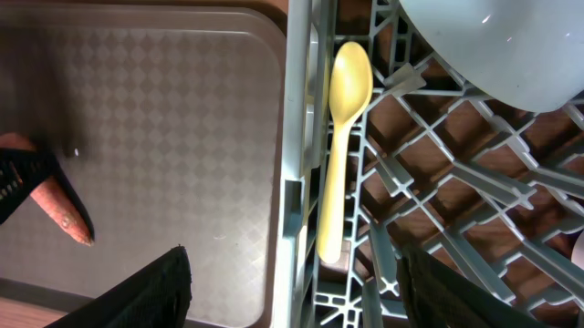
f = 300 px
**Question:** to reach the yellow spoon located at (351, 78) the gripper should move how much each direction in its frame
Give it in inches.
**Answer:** The fingertips need to go 1.6 inches right, 1.6 inches up and 5.2 inches forward.

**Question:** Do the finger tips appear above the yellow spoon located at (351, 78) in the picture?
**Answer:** No.

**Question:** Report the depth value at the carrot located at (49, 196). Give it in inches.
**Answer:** Close to 11.0 inches.

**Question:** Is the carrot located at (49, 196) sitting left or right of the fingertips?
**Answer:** Left for the carrot located at (49, 196).

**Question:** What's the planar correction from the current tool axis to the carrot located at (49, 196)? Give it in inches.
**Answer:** To center the carrot located at (49, 196) on the tool axis, the gripper moves 9.0 inches left and 2.9 inches down.

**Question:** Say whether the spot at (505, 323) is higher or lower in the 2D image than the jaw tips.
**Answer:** The spot at (505, 323) is lower in the 2D image.

